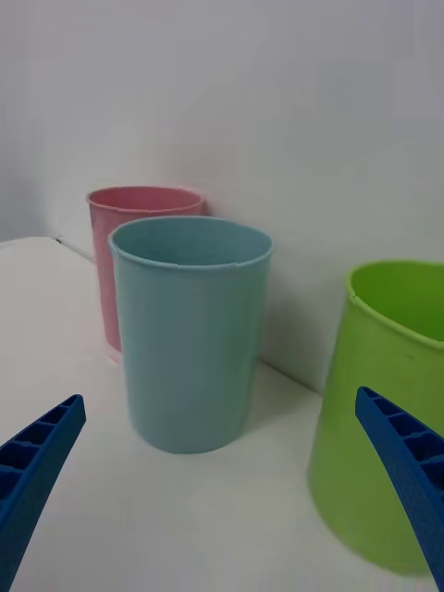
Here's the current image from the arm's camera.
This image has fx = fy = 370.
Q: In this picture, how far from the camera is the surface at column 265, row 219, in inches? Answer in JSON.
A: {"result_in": 19.0}
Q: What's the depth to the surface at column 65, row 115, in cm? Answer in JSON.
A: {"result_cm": 75.3}
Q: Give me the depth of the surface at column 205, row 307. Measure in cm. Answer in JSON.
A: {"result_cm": 31.3}
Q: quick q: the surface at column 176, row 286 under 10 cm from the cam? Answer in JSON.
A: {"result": false}
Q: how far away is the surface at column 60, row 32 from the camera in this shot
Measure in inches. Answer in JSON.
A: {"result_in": 26.5}
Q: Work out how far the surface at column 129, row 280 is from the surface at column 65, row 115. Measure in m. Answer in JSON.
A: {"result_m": 0.619}
